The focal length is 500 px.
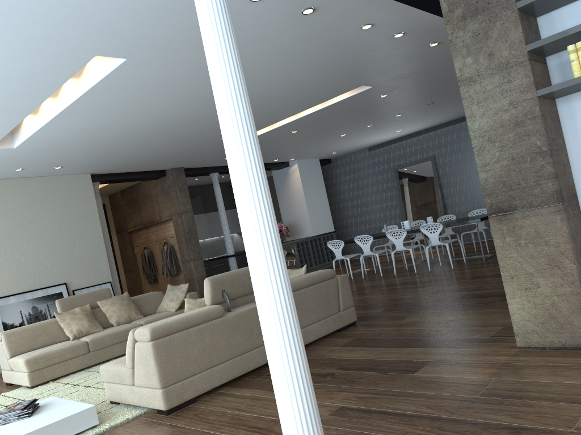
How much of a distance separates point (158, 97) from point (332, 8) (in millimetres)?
2344

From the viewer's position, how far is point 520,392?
294cm

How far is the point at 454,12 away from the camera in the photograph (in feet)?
12.1

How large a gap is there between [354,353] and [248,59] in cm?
306

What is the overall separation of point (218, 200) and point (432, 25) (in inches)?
291

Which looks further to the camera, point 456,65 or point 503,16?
point 456,65

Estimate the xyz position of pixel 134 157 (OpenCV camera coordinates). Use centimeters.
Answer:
(-267, -104, 862)

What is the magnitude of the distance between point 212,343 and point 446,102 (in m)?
7.32

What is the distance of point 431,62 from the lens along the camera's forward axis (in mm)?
6651

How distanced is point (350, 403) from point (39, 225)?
22.7 feet

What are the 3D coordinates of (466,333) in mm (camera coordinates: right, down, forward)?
(1545, 1018, 4413)

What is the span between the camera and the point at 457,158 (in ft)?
40.0

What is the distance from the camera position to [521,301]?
143 inches

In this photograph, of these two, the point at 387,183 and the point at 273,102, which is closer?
the point at 273,102

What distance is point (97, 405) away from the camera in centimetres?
457

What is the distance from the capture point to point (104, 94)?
5.24 m

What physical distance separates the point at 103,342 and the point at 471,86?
5.42 metres

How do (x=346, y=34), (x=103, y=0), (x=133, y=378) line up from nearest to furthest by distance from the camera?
(x=103, y=0) < (x=133, y=378) < (x=346, y=34)

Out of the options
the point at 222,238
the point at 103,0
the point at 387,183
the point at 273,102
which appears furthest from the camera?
the point at 222,238

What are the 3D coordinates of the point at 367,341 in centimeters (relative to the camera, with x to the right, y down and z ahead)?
(75, 120, 485)

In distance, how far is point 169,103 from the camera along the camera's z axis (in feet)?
19.8

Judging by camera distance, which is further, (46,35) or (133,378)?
(133,378)

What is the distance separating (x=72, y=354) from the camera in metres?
6.28
